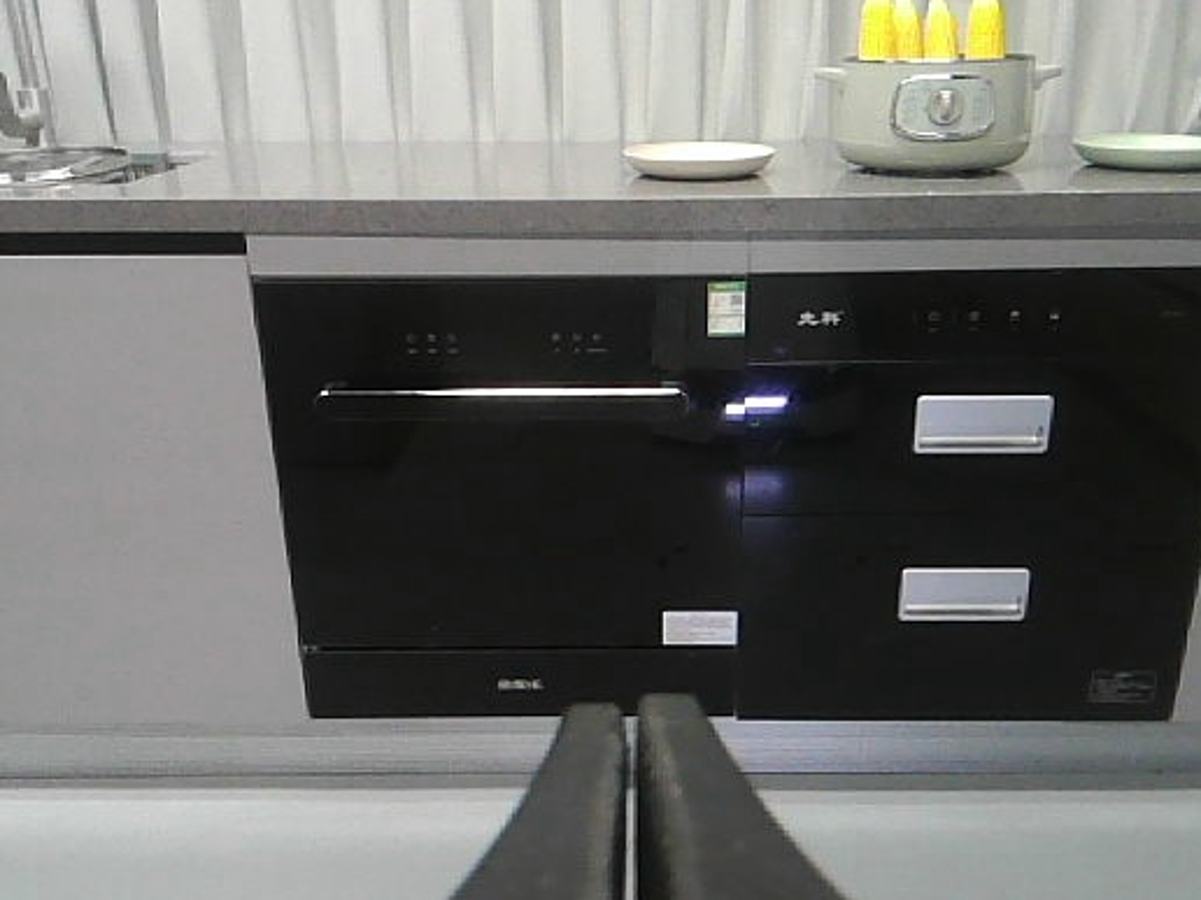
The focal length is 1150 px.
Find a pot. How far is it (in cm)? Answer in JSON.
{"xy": [936, 117], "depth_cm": 135.4}
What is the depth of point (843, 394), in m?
1.395
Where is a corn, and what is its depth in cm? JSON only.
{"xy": [932, 22], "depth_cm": 151.6}
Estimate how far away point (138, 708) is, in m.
1.585
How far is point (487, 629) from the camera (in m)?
1.526
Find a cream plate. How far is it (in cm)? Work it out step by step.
Position in the image: (699, 156)
Endpoints: (627, 161), (771, 161)
Size in the image = 771 − 627 = 144 px
Actual size ≈ 17.9 cm
Depth = focal length × actual size / size in the image = 1150 × 17.9 / 144 = 143.0 cm
